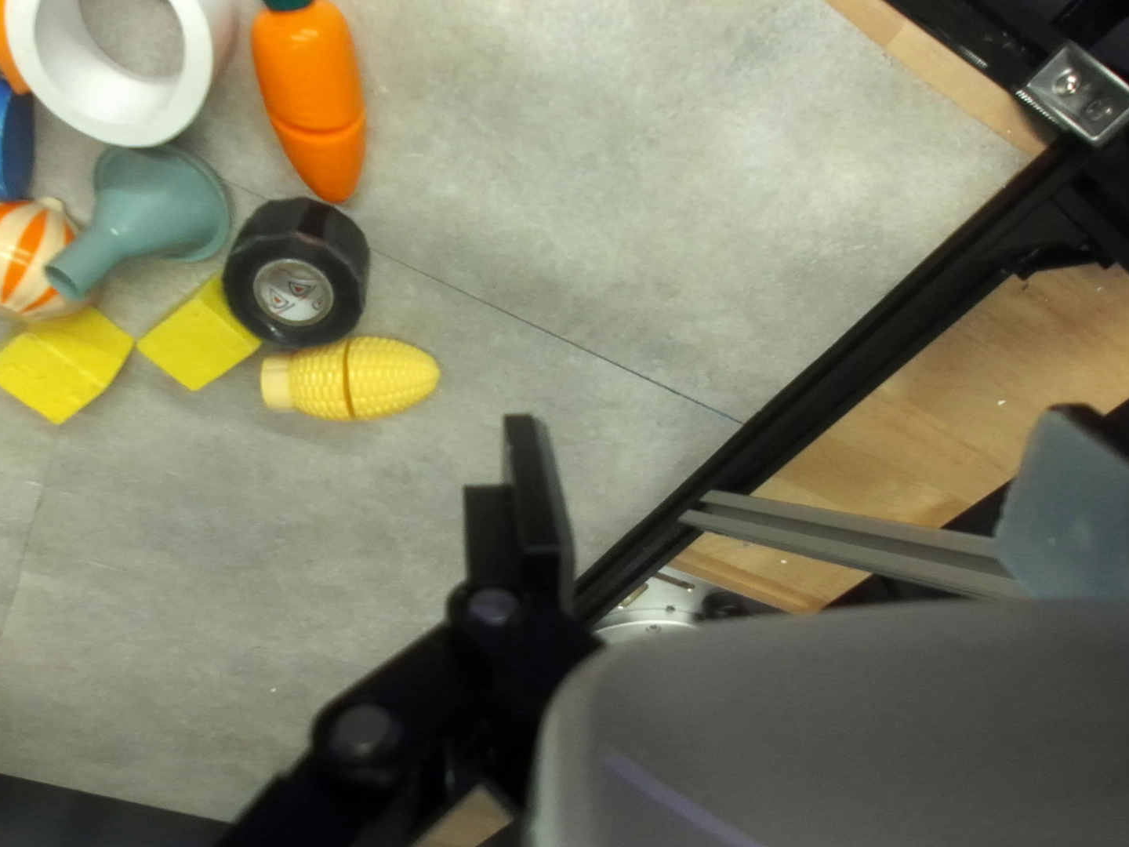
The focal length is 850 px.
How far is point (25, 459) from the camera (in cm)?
44.7
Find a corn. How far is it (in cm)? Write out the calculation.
Pixel: (352, 381)
Endpoints: (260, 378), (439, 378)
Size in the image = 439 - 260 = 179 px
Actual size ≈ 7.9 cm
Depth = focal length · actual size / size in the image = 850 · 7.9 / 179 = 37.5 cm
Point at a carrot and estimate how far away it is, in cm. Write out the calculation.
Pixel: (314, 99)
Endpoints: (267, 112), (362, 92)
Size in the image = √((362 - 267)² + (112 - 92)²) = 97 px
Actual size ≈ 3.3 cm
Depth = focal length · actual size / size in the image = 850 · 3.3 / 97 = 28.9 cm
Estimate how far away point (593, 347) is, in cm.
38.7
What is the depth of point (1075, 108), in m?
0.295
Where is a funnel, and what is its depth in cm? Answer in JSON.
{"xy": [147, 210], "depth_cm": 32.0}
